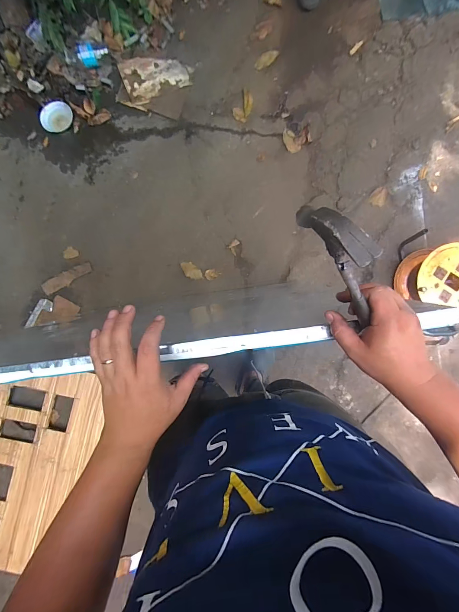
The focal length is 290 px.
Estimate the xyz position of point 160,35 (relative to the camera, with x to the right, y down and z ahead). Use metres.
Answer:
(-0.319, -1.251, 1.340)

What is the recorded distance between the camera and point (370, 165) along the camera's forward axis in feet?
4.251

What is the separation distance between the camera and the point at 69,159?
133.2cm

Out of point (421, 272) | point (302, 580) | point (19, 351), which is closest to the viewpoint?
point (302, 580)

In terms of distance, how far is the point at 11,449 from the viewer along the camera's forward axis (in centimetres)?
125.6

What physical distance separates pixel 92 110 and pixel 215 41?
2.163 feet

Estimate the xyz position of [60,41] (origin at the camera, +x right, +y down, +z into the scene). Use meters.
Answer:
(-0.712, -1.117, 1.225)

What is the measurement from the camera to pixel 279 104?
4.434 feet

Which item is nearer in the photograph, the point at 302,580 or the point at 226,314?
the point at 302,580

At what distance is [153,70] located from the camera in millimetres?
1331

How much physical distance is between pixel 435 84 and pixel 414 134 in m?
0.261

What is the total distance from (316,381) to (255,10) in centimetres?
172.8

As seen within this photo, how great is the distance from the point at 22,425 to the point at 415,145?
212.9 cm

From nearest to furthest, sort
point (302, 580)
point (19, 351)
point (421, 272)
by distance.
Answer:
point (302, 580), point (421, 272), point (19, 351)

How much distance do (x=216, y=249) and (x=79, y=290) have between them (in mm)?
646

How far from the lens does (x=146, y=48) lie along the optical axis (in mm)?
1330

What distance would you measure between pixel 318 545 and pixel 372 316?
0.230 metres

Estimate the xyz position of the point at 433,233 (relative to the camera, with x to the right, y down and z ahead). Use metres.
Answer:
(0.917, -0.328, 1.306)

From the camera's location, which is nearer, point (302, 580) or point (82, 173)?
point (302, 580)

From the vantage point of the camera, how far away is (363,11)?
1.327 m

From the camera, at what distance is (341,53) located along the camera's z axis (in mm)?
1342

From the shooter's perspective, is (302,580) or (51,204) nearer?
(302,580)

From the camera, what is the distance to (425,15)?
1347 millimetres
